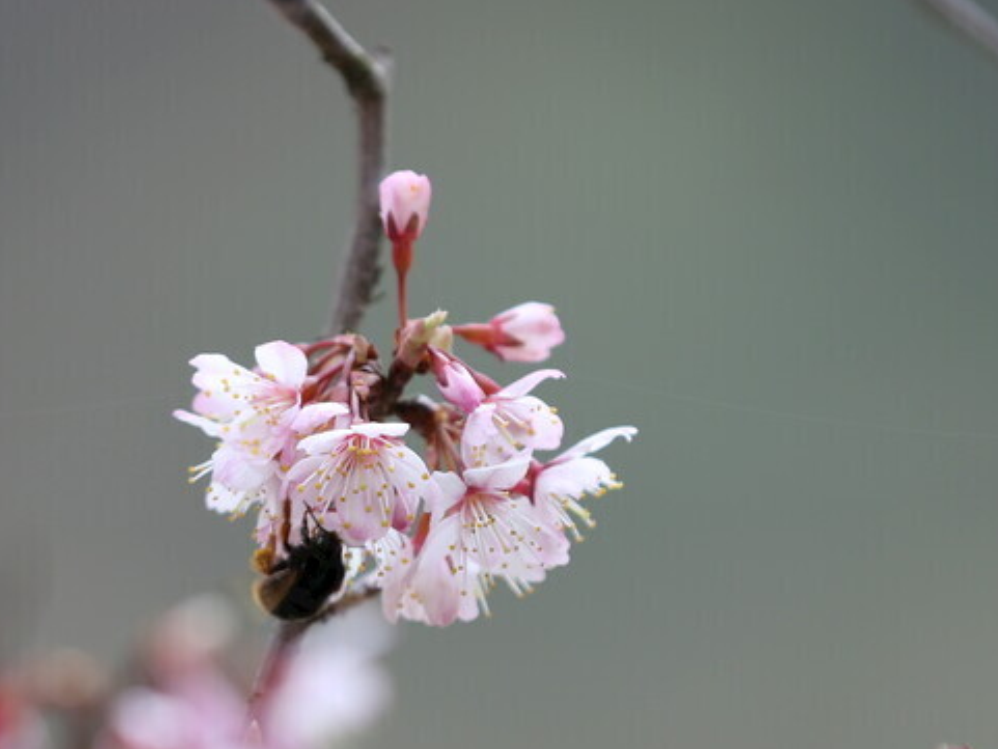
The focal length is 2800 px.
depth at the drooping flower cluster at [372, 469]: 43.8 centimetres.
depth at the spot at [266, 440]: 43.8 centimetres.
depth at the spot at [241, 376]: 43.9 centimetres.
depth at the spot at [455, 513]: 44.4 centimetres.
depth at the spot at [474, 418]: 43.6 centimetres.
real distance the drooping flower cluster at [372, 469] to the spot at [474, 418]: 1.8 centimetres.
